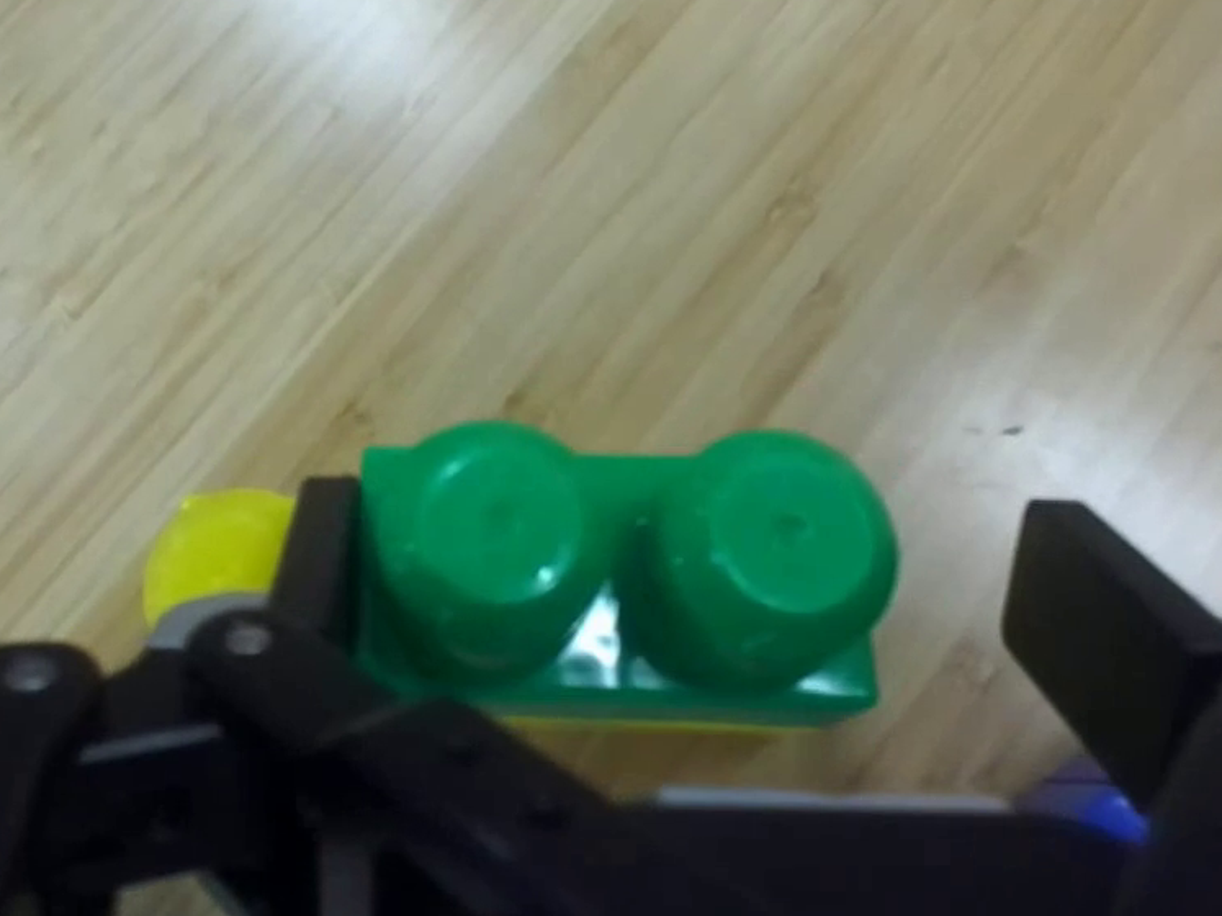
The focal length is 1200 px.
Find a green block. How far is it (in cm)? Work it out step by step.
Pixel: (599, 588)
Opposite edges: (622, 721), (631, 456)
Size in the image = sqrt((631 - 622)**2 + (721 - 456)**2) = 265 px
Physical size ~ 3.6 cm
Depth = focal length * physical size / size in the image = 1200 * 3.6 / 265 = 16.3 cm
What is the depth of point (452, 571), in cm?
14.2
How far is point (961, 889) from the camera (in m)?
0.087
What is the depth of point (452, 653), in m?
0.150
